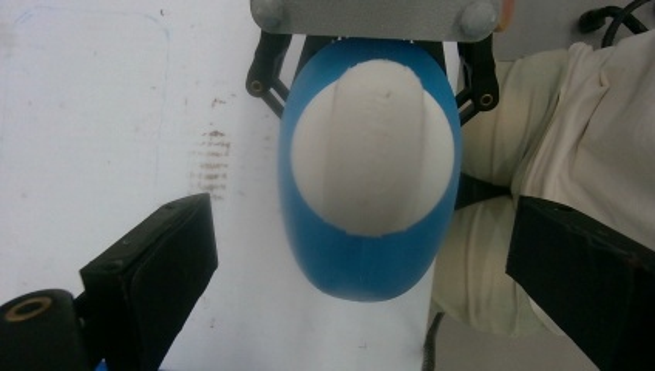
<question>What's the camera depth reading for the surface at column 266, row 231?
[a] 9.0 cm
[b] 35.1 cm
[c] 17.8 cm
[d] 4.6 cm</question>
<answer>b</answer>
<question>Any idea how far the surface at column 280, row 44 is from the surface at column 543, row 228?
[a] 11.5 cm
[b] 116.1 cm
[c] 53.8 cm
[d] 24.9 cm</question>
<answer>a</answer>
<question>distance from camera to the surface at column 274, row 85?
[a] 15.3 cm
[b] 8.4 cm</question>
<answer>a</answer>
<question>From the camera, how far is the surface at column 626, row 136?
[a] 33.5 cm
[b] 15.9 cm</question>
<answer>a</answer>
